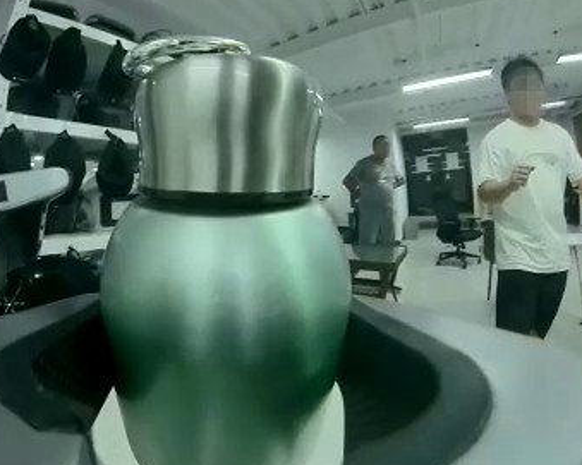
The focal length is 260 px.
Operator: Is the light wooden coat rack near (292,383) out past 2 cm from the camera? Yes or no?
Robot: can't see any light wooden coat rack
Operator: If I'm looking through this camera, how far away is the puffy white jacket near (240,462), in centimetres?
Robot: puffy white jacket not found
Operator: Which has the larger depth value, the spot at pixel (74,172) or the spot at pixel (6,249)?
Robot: spot at pixel (74,172)
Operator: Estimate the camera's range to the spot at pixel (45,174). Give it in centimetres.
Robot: 17.7
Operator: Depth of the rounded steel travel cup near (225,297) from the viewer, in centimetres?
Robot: 5.6
